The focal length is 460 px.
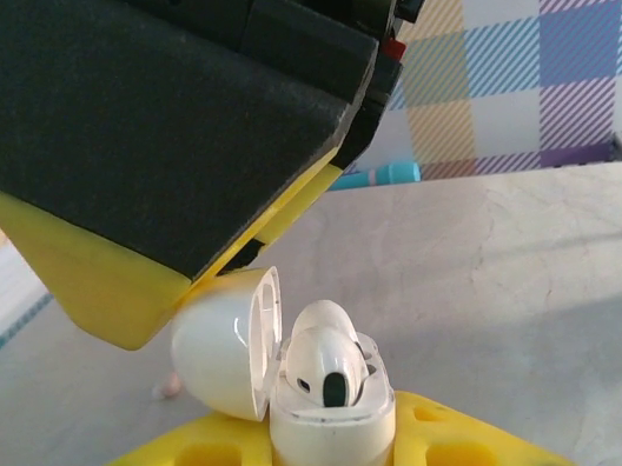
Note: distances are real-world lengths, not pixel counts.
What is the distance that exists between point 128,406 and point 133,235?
15.42 inches

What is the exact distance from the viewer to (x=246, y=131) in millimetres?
67

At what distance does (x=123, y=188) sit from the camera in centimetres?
7.0

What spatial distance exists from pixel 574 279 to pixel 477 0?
0.368 m

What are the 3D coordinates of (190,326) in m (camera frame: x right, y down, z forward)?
(-0.018, 0.014, 0.070)

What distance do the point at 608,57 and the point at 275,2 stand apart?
63.8 cm

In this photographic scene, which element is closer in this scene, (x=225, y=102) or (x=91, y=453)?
(x=225, y=102)

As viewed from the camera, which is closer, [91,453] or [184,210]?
[184,210]

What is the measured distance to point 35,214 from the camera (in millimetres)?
73

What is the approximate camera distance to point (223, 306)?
2.78 inches

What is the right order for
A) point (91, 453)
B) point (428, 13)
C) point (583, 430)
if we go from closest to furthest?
point (583, 430) → point (91, 453) → point (428, 13)

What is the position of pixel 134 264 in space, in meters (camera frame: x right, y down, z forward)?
(-0.027, 0.005, 0.072)

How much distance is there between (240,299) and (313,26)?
0.042 meters

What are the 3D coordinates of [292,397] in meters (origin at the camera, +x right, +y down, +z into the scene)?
(-0.003, 0.025, 0.069)

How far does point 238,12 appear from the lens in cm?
6.8

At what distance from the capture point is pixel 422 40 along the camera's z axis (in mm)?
604

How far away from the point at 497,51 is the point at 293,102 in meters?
0.612

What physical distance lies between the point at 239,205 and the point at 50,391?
48.3cm

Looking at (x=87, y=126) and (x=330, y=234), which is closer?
(x=87, y=126)

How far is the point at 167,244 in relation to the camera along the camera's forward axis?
71 millimetres

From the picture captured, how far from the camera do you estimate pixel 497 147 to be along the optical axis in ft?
2.128

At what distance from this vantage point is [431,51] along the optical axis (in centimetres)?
60.7

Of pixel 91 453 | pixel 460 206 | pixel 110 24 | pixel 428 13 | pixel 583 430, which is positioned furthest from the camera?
pixel 428 13
